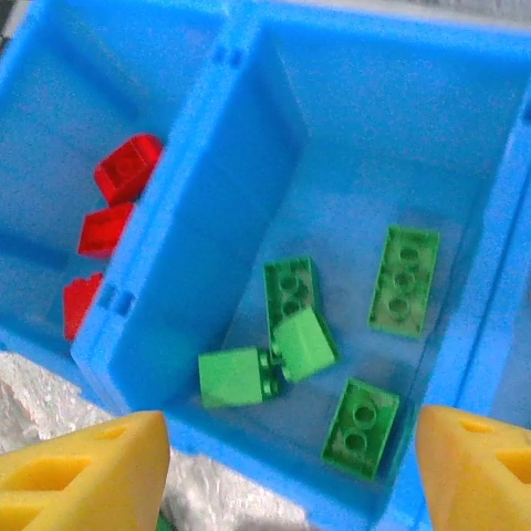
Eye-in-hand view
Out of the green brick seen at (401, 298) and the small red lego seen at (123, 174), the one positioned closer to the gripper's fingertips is the green brick.
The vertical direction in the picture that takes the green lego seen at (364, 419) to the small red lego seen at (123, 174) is up.
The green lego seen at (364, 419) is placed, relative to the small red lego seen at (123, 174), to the right in this shot.
